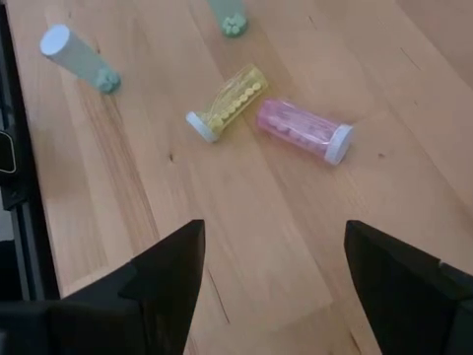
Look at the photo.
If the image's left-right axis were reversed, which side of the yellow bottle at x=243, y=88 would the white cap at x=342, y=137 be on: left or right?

left

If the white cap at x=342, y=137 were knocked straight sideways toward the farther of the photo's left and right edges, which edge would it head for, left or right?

left

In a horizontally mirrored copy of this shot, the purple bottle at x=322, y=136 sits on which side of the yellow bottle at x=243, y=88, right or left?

left

